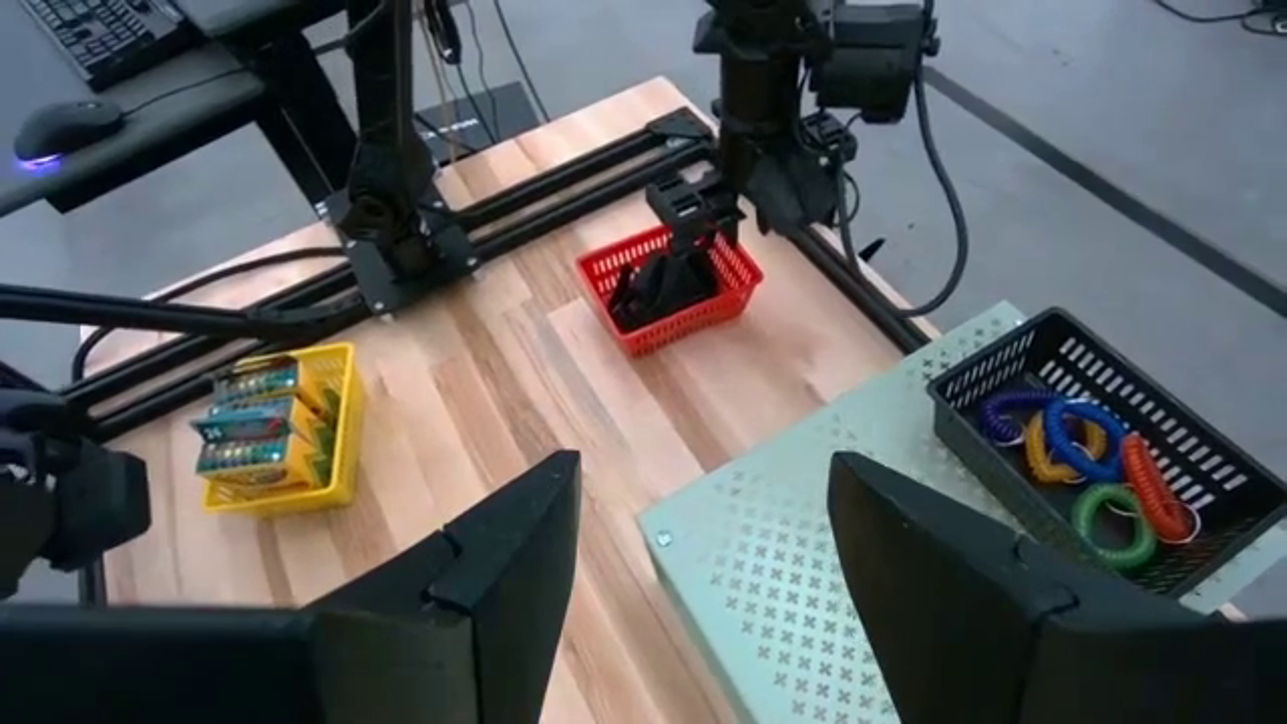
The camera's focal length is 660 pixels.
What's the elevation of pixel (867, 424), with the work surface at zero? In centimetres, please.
13.8
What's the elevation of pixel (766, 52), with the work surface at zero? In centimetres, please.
28.1
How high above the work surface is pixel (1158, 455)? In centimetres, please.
16.6
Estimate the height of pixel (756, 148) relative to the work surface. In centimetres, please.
20.4
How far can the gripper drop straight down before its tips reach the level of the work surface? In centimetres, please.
43.8
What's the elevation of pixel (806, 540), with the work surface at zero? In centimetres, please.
14.1
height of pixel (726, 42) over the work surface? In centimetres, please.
28.4
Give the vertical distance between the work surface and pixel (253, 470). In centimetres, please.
9.5
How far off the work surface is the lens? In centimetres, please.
54.0
